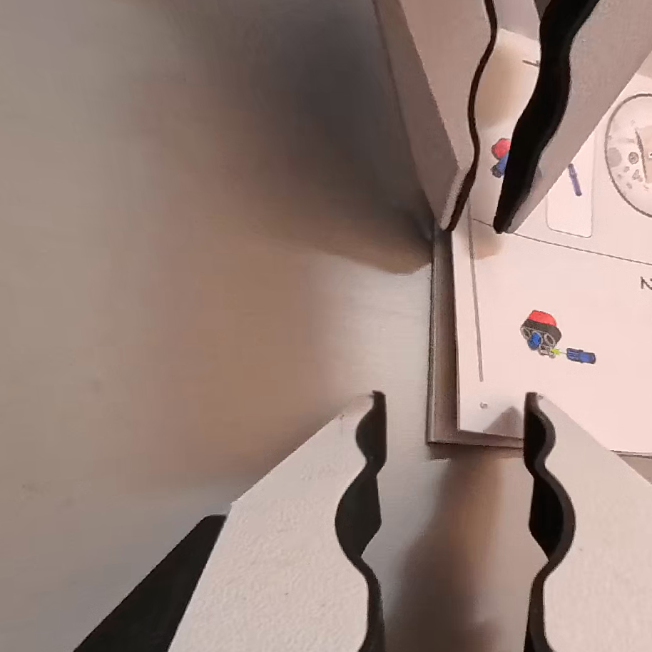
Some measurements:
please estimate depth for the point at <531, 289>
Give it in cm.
17.4 centimeters
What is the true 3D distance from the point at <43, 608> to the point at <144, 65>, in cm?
13.6 centimeters
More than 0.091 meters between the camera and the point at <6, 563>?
Yes
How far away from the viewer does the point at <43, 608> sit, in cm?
13.3 centimeters
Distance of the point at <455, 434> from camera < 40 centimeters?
Yes
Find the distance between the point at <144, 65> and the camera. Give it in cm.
17.9 centimeters
